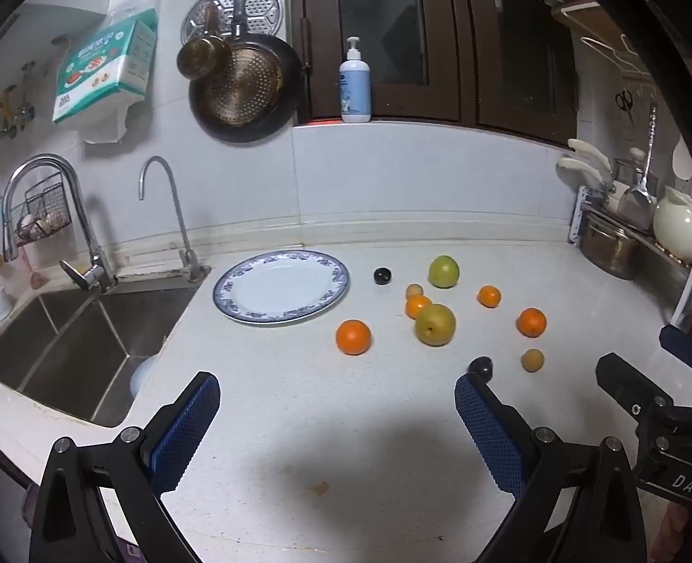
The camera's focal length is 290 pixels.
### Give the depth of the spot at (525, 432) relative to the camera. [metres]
0.061 metres

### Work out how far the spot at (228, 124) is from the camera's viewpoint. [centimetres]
44.5 centimetres

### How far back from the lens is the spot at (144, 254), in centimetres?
58.4 centimetres

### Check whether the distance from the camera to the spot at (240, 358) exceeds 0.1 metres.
yes

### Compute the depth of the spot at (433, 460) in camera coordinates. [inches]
8.0 inches

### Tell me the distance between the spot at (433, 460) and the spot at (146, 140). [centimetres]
74.1 centimetres

